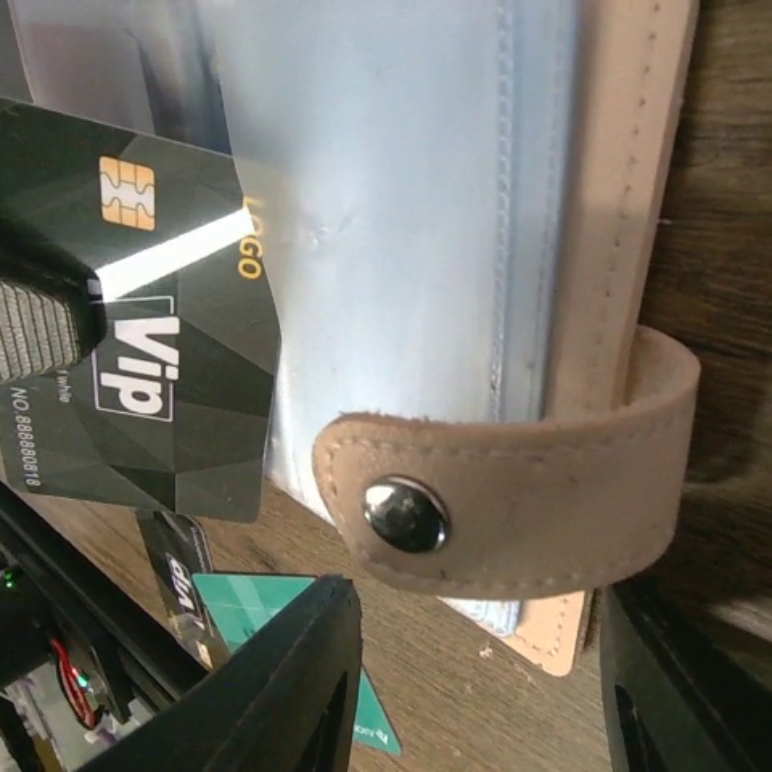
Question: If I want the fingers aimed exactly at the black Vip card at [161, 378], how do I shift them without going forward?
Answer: Left: 0.064 m, up: 0.020 m

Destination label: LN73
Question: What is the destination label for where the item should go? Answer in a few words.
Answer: LN73

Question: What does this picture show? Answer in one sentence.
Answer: A tan card holder with clear plastic sleeves and a snap strap lies on a wooden surface, with a black Vip card held by a gripper at the left and more cards lying below.

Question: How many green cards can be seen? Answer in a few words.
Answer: One green card

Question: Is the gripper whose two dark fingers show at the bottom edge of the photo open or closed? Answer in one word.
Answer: Open

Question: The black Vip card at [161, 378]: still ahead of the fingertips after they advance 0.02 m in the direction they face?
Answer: Yep

